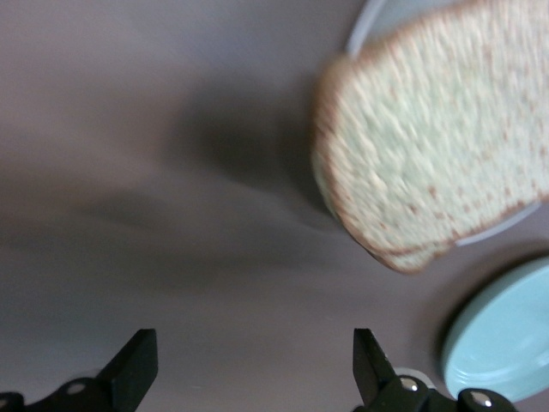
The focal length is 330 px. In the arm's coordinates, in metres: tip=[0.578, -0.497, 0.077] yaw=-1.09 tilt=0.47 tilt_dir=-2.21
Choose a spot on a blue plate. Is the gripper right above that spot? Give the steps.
Blue plate: pixel (496, 347)
Going straight down, the gripper lands at: (236, 242)
Error right in the image ≈ 0.262 m
Error up in the image ≈ -0.170 m
Image right, in the arm's axes = (cos(yaw), sin(yaw)) = (cos(-1.09), sin(-1.09)) = (0.462, -0.887)
Image up, in the arm's axes = (-sin(yaw), cos(yaw)) = (0.887, 0.462)
Move = error right × image right + error up × image up = 0.262 × (0.462, -0.887) + (-0.170) × (0.887, 0.462) = (-0.030, -0.311) m
New position = tip + move = (0.578, -0.497) + (-0.030, -0.311) = (0.548, -0.808) m
Length of the move = √((-0.030)² + (-0.311)²) = 0.312 m
Lined up (within 0.02 m)? 0.312 ≥ 0.02, so no
